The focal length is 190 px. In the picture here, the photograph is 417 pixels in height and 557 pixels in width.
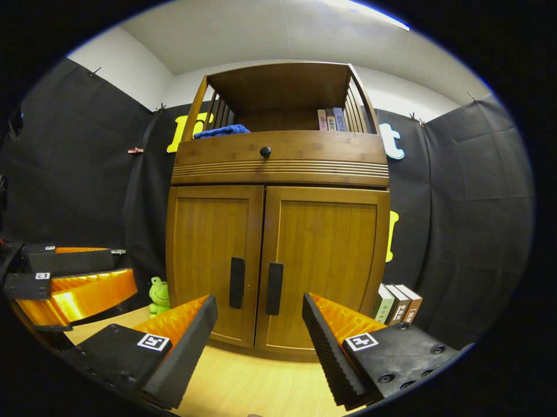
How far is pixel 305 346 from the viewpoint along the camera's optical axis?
35.7cm

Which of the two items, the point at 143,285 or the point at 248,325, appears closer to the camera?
the point at 248,325

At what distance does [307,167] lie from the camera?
1.320 feet

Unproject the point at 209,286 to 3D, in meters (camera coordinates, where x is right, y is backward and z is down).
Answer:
(-0.171, -0.412, 0.226)

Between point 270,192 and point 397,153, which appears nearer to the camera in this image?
point 270,192

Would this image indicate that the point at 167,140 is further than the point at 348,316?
Yes

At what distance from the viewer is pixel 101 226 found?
0.625m

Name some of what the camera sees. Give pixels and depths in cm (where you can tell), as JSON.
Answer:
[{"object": "round knob", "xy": [265, 151], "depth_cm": 40.5}, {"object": "green frog toy", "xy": [158, 296], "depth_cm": 50.5}, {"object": "blue cloth", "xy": [220, 132]}]

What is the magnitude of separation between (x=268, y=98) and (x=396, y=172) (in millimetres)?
820

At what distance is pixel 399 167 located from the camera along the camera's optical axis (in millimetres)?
900

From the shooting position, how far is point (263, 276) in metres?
0.392

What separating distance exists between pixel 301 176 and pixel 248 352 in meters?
0.641

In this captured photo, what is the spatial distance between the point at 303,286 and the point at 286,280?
0.041 m

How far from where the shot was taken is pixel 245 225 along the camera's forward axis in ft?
1.354

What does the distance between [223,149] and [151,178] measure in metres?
0.784

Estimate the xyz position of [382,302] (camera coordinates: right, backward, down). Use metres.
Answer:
(0.327, -0.436, 0.315)

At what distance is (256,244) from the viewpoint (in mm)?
404

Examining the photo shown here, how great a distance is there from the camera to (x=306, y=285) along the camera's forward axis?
37.5 centimetres
